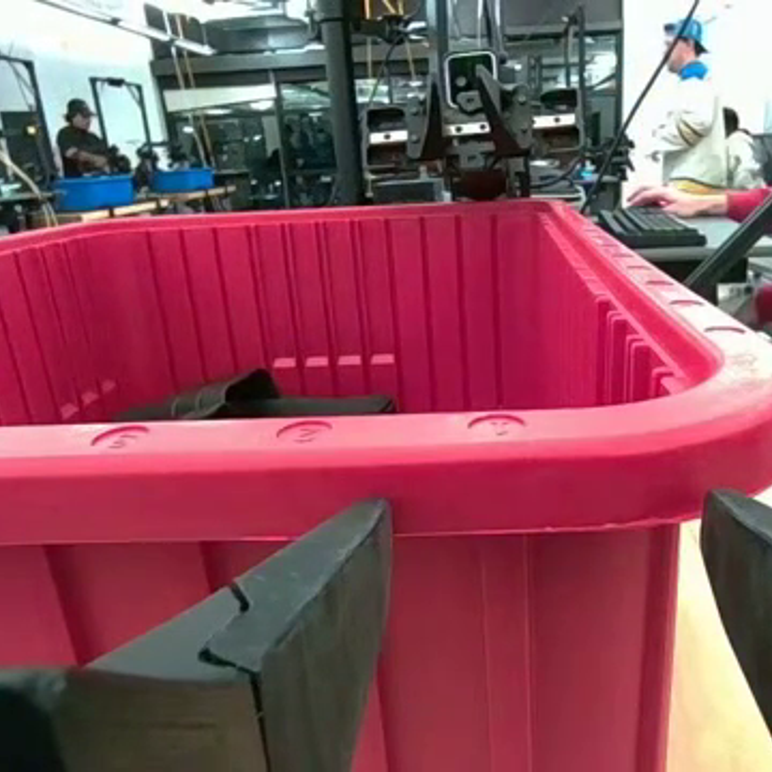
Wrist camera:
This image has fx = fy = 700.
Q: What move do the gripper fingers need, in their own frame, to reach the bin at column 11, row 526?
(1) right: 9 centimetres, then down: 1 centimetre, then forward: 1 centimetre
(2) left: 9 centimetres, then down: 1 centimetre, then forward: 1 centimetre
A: (2)
